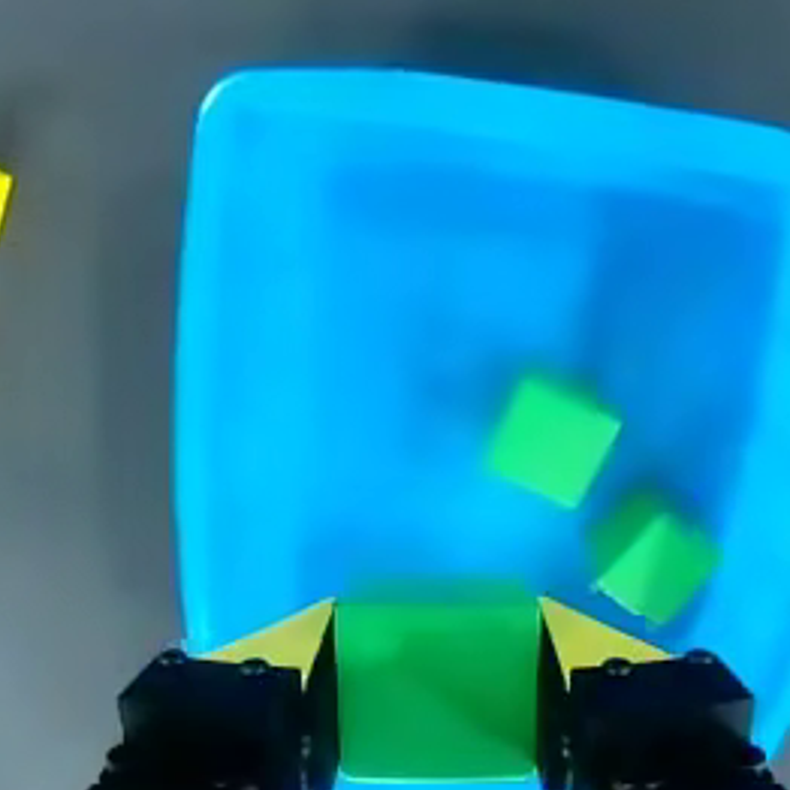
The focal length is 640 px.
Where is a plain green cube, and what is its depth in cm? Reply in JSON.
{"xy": [550, 444], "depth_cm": 17.3}
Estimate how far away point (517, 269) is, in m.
0.192
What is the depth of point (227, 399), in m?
0.155
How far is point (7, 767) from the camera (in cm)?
29.3
